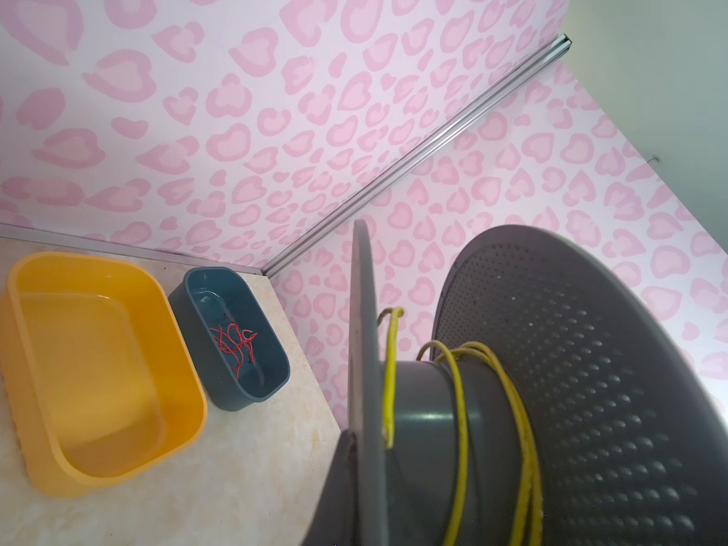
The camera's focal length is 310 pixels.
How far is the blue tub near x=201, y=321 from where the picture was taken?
18.7 inches.
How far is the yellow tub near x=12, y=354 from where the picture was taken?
11.2 inches.
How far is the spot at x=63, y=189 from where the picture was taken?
15.5 inches.
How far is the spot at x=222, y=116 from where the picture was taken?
17.4 inches.
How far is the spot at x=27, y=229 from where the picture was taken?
15.7 inches.
